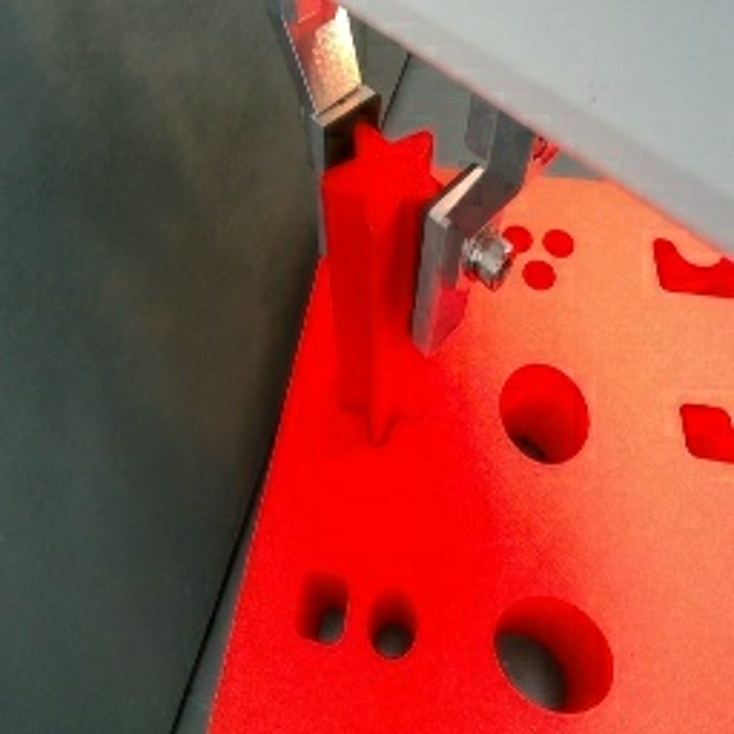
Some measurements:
Is the distance from the camera to the spot at (336, 179) greater than the distance to the spot at (465, 316)?
Answer: No
Is the distance from the camera to the spot at (414, 566) greater than the distance to the spot at (391, 279)?
Answer: Yes
Is the distance from the camera to the spot at (721, 348) greater than the distance to the spot at (233, 698)?
Answer: Yes
What's the depth to the spot at (116, 660)? Give it in cm.
Answer: Approx. 18.1 cm
